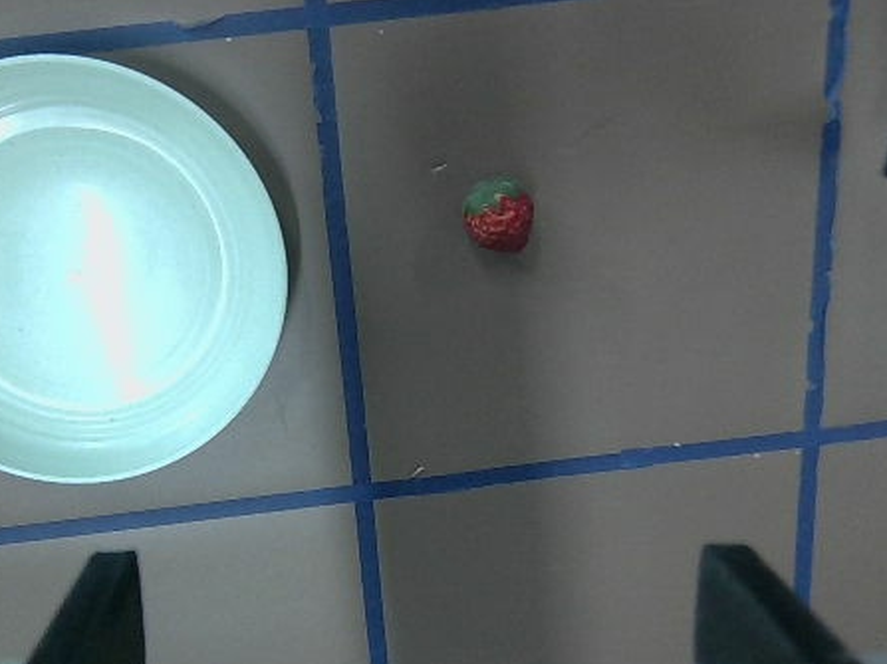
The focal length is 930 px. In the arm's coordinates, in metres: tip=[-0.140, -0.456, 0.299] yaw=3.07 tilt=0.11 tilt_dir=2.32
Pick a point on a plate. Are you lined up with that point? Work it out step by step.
Plate: at (64, 260)
Going straight down, the gripper lands at: (339, 252)
Offset right in the picture ≈ -0.129 m
Offset up in the picture ≈ 0.001 m
Picture right, in the arm's axes = (cos(yaw), sin(yaw)) = (cos(3.07), sin(3.07)) = (-0.997, 0.072)
Picture up, in the arm's axes = (-sin(yaw), cos(yaw)) = (-0.072, -0.997)
Move = offset right * picture right + offset up * picture up = -0.129 * (-0.997, 0.072) + 0.001 * (-0.072, -0.997) = (0.129, -0.010) m
New position = tip + move = (-0.140, -0.456) + (0.129, -0.010) = (-0.011, -0.466) m
Distance to move = sqrt(0.129^2 + (-0.010)^2) = 0.129 m
Lined up (within 0.02 m)? 0.129 >= 0.02, so no
